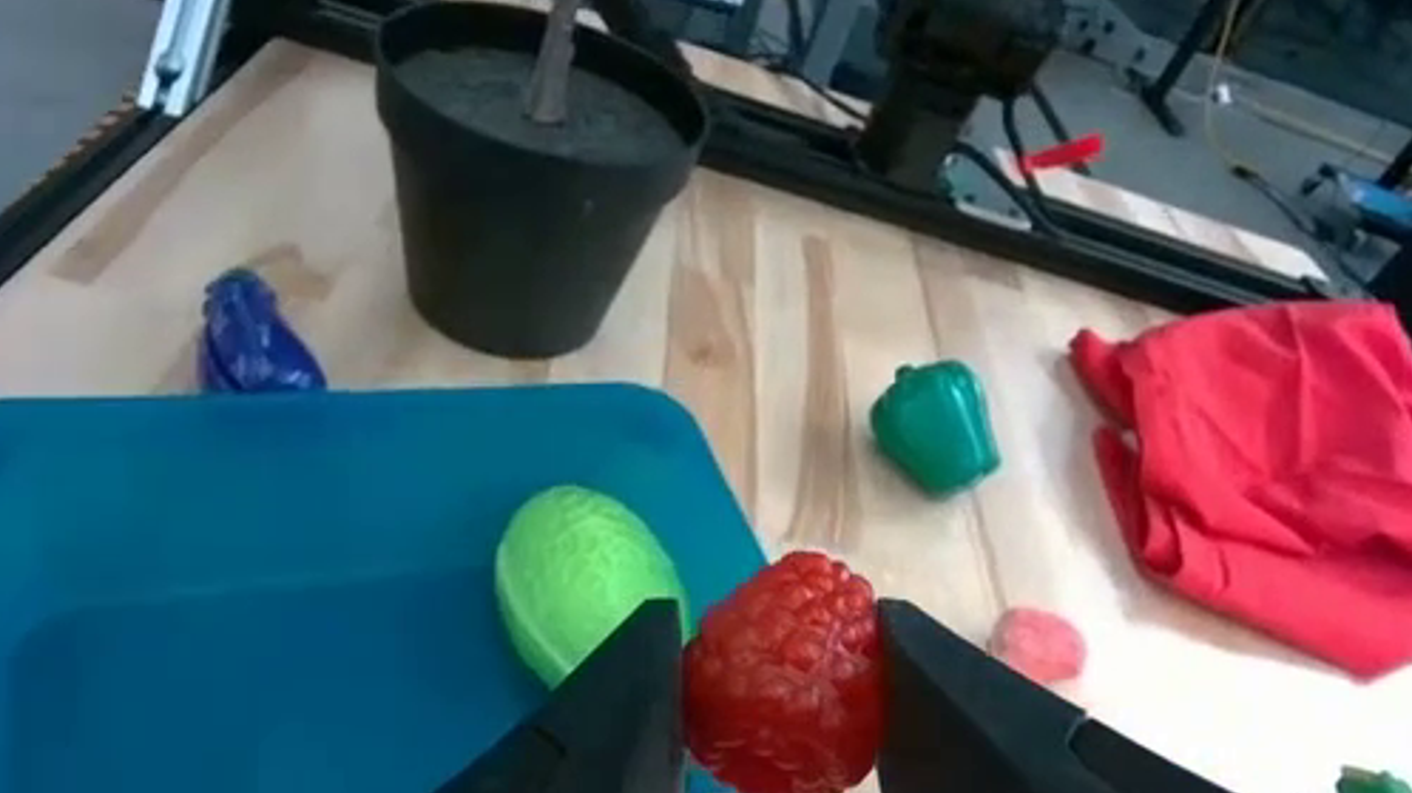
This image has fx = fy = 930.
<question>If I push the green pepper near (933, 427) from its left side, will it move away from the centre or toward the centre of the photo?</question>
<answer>away from the centre</answer>
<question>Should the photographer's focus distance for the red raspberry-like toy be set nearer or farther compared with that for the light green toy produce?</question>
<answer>nearer</answer>
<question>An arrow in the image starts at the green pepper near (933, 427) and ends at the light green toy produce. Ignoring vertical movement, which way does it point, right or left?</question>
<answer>left</answer>
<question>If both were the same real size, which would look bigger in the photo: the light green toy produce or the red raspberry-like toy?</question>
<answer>the red raspberry-like toy</answer>
